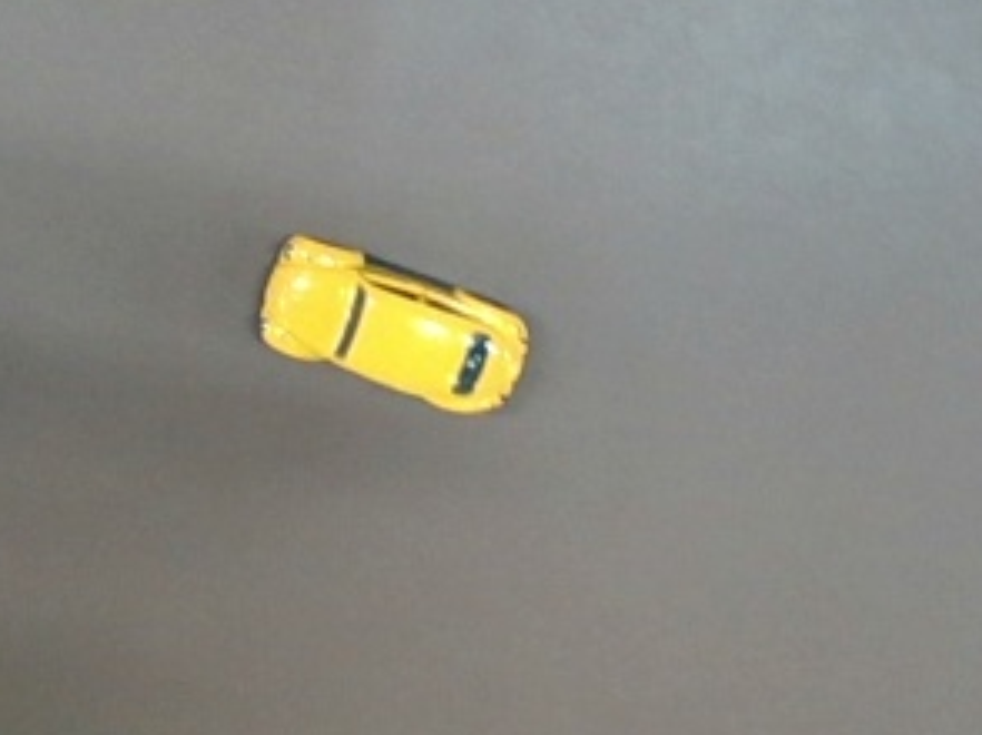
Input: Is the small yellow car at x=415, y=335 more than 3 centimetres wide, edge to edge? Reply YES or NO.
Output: YES.
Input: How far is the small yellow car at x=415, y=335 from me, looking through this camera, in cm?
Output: Roughly 48.5 centimetres.
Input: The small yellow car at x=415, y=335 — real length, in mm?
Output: Roughly 101 millimetres.
